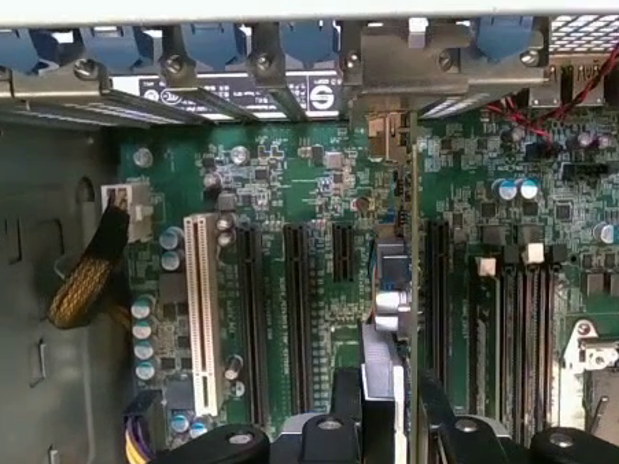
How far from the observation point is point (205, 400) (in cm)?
23.5

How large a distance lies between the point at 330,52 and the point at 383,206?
127mm

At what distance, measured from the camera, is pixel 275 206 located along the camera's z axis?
9.30 inches

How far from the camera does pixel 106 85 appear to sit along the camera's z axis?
0.416ft

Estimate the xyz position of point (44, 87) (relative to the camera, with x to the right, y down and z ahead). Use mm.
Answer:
(-60, -33, 126)

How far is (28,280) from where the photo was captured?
182mm

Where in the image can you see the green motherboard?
(553, 201)

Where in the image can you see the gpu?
(409,227)

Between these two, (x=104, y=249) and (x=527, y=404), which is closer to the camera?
(x=104, y=249)

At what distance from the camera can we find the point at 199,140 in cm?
23.4

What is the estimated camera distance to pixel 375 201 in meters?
0.234

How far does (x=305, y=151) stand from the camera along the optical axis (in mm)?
232

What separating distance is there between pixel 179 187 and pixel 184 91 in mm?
110

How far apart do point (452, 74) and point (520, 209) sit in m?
0.128

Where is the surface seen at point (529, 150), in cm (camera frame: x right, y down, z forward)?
(9.3, -3.4, 22.1)

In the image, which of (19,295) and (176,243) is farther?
(176,243)

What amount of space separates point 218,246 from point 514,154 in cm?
13.4

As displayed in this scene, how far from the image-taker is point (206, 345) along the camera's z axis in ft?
0.766

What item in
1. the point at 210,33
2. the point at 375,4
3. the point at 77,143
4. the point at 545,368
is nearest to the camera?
the point at 375,4
